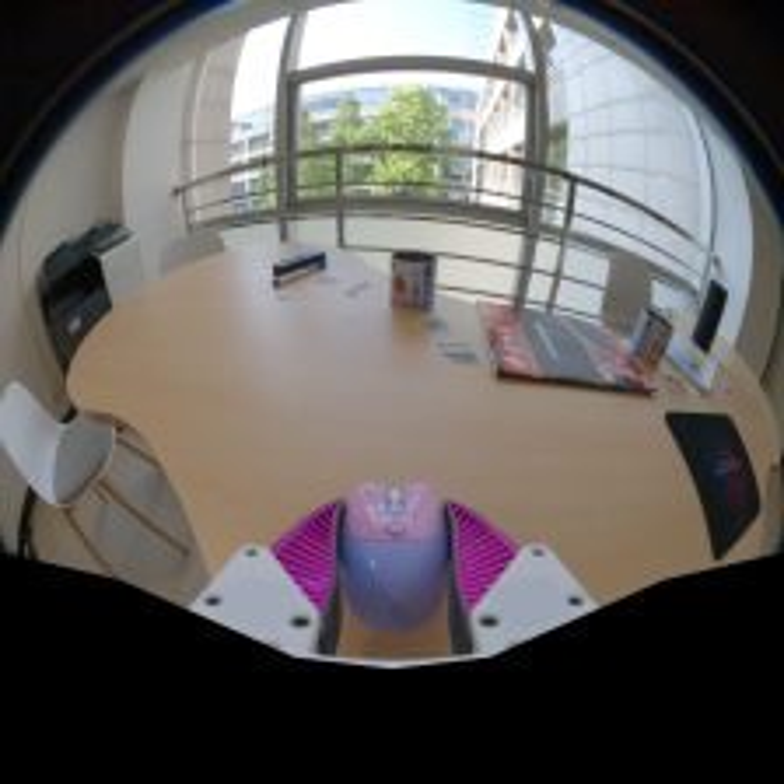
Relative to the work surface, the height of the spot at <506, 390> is zero centimetres.
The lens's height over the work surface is twenty-one centimetres.
